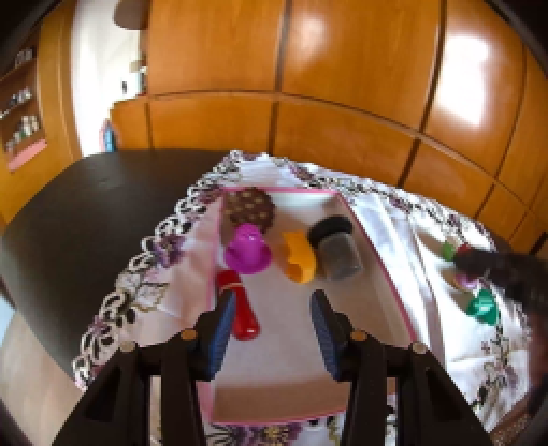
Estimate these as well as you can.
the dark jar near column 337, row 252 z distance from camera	22.6 centimeters
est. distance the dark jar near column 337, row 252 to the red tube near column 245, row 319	12.3 centimeters
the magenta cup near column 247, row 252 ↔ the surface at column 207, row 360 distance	16.7 centimeters
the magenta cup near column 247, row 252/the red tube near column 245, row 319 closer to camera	the red tube
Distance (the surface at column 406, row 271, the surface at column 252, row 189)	25.1 centimeters
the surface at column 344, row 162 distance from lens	51.3 centimeters
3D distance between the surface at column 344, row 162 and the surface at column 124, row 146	74.7 centimeters
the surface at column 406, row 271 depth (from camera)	26.5 centimeters
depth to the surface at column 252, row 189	25.9 centimeters
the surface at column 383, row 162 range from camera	48.6 centimeters
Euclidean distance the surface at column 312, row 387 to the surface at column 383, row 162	54.7 centimeters
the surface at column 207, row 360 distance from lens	6.5 centimeters
